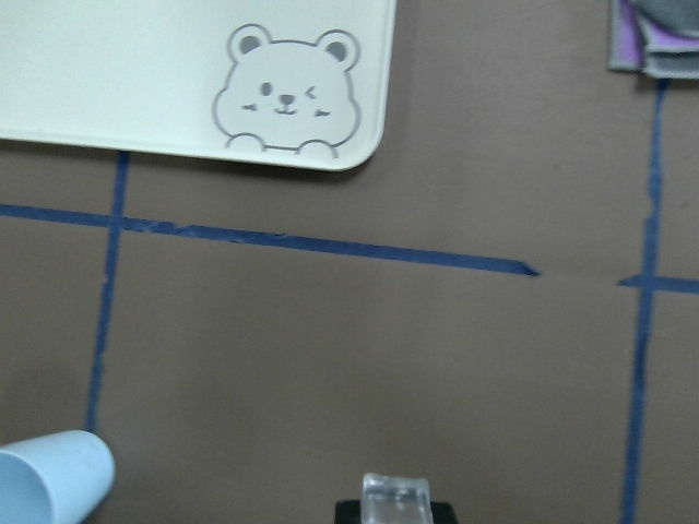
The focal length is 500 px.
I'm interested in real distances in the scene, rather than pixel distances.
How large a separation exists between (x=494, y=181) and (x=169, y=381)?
285mm

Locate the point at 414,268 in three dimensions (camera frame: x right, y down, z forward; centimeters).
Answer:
(4.7, 0.6, 37.0)

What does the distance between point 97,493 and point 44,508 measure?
1.90 inches

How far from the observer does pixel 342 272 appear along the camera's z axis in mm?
375

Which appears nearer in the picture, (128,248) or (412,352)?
(412,352)

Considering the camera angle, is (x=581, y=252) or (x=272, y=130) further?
(x=272, y=130)

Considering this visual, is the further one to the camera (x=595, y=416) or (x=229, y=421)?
(x=229, y=421)

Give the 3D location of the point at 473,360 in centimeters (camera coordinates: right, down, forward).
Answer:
(8.8, 7.2, 36.3)

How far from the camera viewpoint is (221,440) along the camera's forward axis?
1.239 feet

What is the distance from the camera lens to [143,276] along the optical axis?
15.35 inches

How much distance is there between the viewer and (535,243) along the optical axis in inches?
14.27

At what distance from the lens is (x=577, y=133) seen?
1.194 ft

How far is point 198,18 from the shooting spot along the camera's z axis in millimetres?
395

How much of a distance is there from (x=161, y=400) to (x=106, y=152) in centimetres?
19.8

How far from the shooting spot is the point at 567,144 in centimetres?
36.4

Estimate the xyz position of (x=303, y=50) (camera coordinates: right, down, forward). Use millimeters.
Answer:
(-36, -160, 385)

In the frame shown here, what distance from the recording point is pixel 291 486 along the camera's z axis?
371 millimetres

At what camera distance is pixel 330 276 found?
37.6 centimetres

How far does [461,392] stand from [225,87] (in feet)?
0.950

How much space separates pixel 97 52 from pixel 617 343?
1.481ft

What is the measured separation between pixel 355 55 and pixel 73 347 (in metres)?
0.313
